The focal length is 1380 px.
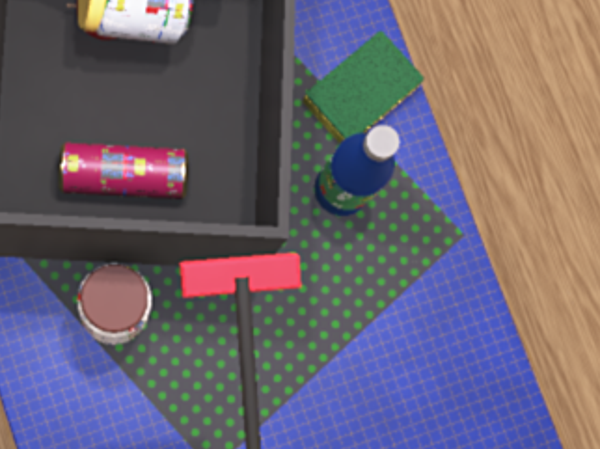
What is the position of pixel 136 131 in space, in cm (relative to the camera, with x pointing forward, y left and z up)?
(148.2, 17.6, 10.1)

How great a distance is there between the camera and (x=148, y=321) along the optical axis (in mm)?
1453

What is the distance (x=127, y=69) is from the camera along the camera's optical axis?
1.492 metres

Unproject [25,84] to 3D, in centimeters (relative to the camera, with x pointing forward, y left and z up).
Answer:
(147.4, 29.7, 15.1)

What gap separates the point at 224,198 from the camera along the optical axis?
58.38 inches

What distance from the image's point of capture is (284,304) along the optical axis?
147.6cm

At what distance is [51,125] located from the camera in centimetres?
147.0

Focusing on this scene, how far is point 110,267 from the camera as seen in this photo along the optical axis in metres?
1.339

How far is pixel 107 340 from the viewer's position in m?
1.392

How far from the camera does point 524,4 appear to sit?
228.5 centimetres
